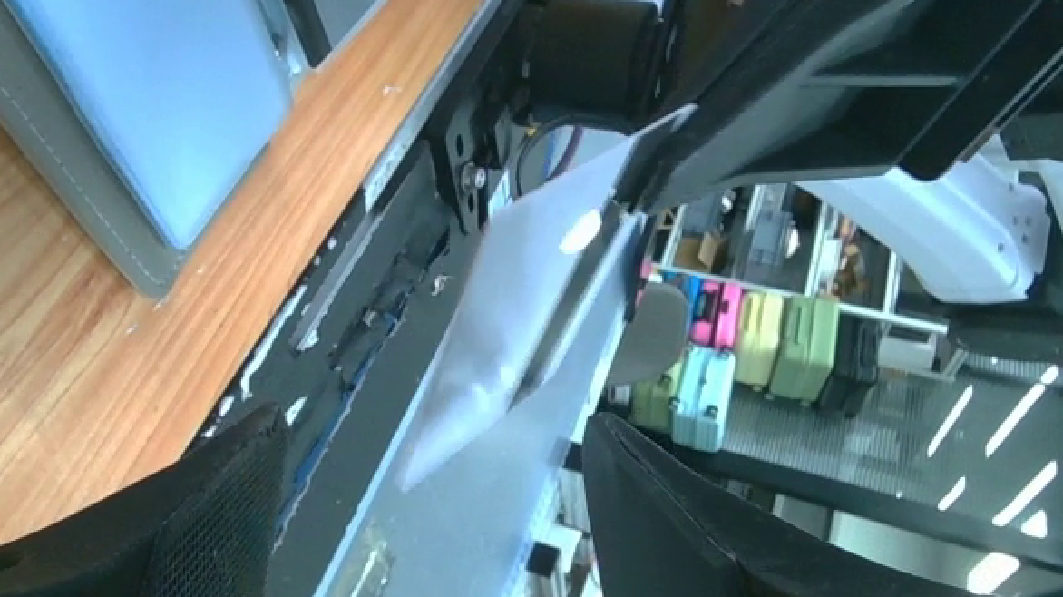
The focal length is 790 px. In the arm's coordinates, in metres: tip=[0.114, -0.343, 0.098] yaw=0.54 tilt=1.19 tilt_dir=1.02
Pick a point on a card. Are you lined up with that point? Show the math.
Card: at (512, 309)
Spot straight below the gripper: (82, 320)
Offset right in the image: about 0.016 m
Offset up in the image: about 0.017 m
Image right, in the arm's axes = (cos(yaw), sin(yaw)) = (cos(0.54), sin(0.54)) = (0.858, 0.514)
Image up, in the arm's axes = (-sin(yaw), cos(yaw)) = (-0.514, 0.858)
Move = offset right * image right + offset up * image up = 0.016 * (0.858, 0.514) + 0.017 * (-0.514, 0.858) = (0.005, 0.023) m
Target = tip + move = (0.114, -0.343) + (0.005, 0.023) = (0.119, -0.320) m
Distance to move = sqrt(0.005^2 + 0.023^2) = 0.024 m
Lined up (within 0.02 m)? 0.024 >= 0.02, so no
